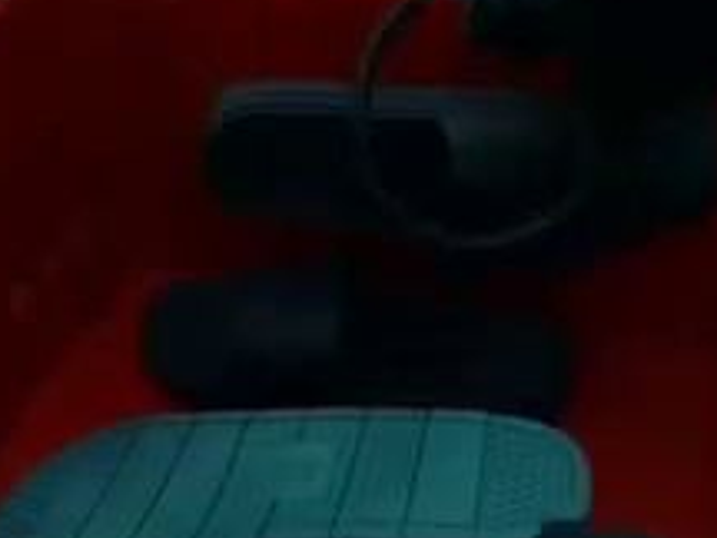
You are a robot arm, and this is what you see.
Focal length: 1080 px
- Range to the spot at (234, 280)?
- 599 mm.
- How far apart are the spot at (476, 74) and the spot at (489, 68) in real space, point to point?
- 8 mm.
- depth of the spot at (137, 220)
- 659 mm.
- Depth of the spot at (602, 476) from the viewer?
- 533 mm.
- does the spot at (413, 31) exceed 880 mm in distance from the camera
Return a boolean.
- False
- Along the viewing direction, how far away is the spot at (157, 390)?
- 597 mm.
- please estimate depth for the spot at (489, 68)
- 530 mm.
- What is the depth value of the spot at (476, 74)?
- 535 mm.
